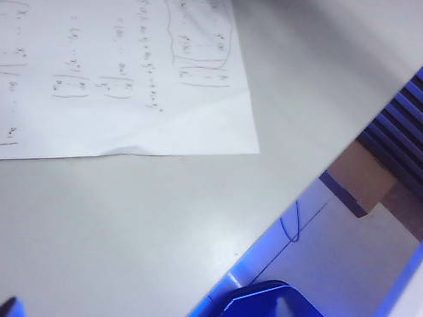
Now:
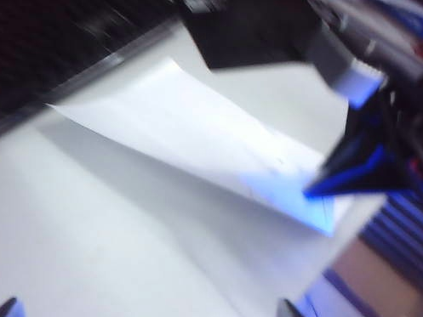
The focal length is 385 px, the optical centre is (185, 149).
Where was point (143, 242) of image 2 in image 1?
[130, 142]
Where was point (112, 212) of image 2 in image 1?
[93, 108]
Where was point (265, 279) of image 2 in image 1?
[263, 180]
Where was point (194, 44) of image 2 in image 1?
out of view
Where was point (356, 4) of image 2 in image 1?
out of view
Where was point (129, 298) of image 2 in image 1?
[117, 201]
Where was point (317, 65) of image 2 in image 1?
moved
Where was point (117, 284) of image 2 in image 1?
[102, 187]
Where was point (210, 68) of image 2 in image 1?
out of view
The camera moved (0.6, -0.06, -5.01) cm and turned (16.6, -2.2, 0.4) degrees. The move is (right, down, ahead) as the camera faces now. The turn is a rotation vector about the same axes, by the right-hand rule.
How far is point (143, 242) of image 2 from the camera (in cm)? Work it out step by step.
In image 1: (130, 142)
Lens distortion: small
Without the rotation = (130, 142) rotated by (-16.6, 2.2, -0.4) degrees = (144, 256)
Parallax in y = 256 - 242 = 14 px
Pixels from centre = 256 - 149 = 107 px
Depth = (focal length * move down - pixels from centre * move ahead) / parallax = (385 * (-0.06) - 107 * (-5.01)) / 14 = (-23.1 - (-536.07)) / 14 = 512.97 / 14 = 36.6 cm
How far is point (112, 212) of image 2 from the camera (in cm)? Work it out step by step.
In image 1: (93, 108)
Lens distortion: small
Without the rotation = (93, 108) rotated by (-16.6, 2.2, -0.4) degrees = (108, 221)
Parallax in y = 221 - 212 = 9 px, too small to triangulate
Depth: about 38.3 cm
